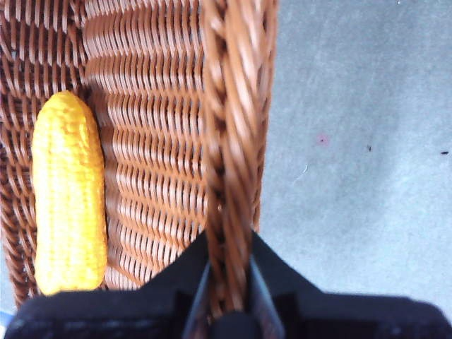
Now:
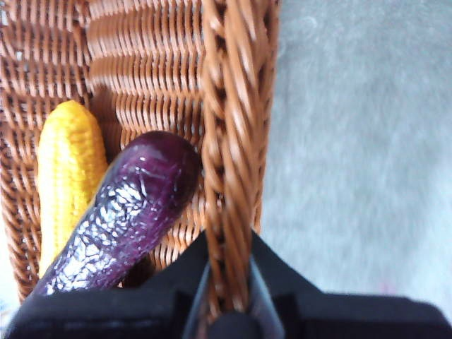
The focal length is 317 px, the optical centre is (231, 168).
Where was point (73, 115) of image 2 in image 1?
moved
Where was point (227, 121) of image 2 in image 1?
moved
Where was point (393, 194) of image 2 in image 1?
[323, 67]
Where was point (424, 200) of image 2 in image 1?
[345, 68]
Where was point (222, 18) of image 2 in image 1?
moved
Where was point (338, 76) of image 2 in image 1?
out of view
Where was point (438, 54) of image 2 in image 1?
out of view
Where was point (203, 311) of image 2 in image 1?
on the gripper
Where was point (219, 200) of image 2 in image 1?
moved
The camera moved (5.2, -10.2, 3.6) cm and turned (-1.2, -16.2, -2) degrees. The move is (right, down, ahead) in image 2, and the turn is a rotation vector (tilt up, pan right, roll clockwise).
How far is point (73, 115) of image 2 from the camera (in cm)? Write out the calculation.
In image 1: it moved, so can't triangulate
Depth ≈ 18.5 cm
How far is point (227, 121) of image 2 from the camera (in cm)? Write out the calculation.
In image 1: it moved, so can't triangulate
Depth ≈ 9.0 cm
